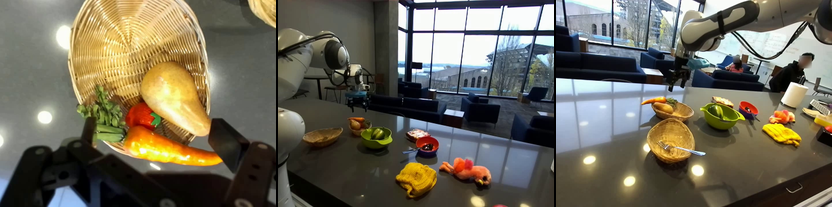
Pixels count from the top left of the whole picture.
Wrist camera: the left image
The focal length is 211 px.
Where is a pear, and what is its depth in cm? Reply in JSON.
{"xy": [173, 95], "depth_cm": 23.5}
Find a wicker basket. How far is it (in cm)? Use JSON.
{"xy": [109, 43], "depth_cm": 28.3}
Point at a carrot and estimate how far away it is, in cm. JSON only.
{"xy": [161, 146], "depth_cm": 25.6}
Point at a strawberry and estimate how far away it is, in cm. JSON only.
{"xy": [139, 114], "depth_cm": 28.3}
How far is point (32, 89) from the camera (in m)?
0.323
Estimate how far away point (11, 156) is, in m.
0.379
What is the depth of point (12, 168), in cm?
39.1
